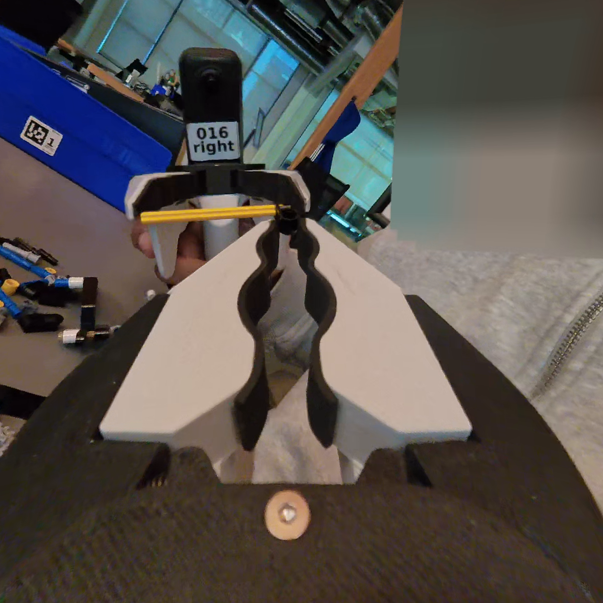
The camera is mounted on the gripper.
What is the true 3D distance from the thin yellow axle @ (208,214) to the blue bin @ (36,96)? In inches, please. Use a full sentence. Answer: As the crow flies, the thin yellow axle @ (208,214) to the blue bin @ (36,96) is 16.3 in.
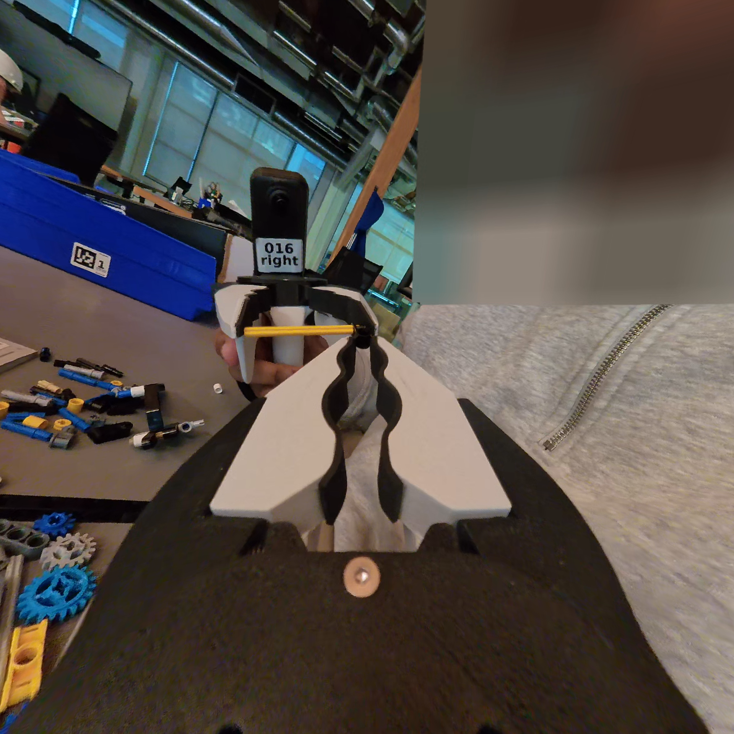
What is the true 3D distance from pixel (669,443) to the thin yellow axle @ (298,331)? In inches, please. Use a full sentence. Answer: As the crow flies, pixel (669,443) to the thin yellow axle @ (298,331) is 6.8 in.
